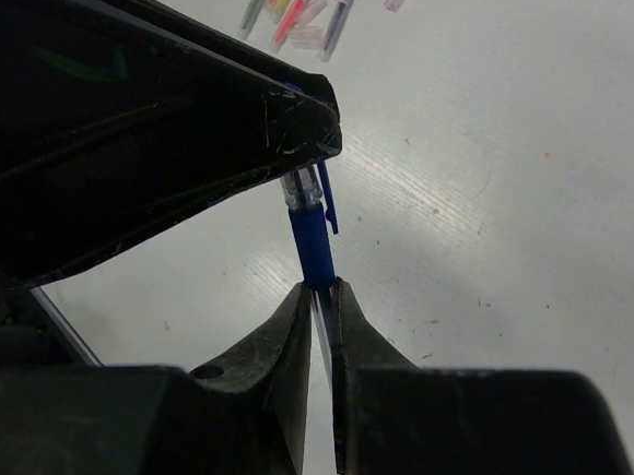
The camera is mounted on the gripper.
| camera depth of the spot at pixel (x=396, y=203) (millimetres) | 353 |
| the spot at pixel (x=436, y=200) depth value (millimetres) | 339 |
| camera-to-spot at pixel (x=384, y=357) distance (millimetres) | 80 |
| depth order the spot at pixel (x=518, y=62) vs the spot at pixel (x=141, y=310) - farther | spot at pixel (x=141, y=310) |
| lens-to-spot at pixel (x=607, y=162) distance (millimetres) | 292 |
